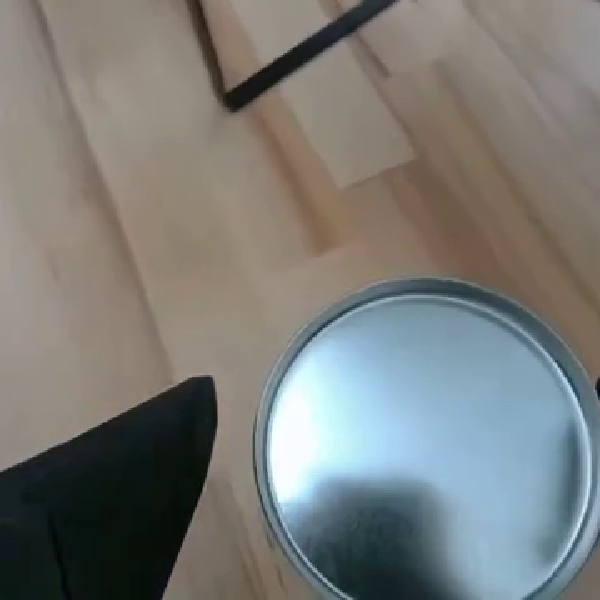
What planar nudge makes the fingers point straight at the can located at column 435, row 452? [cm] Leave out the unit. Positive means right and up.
(0.4, -0.7)
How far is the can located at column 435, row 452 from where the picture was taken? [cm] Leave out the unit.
10.3
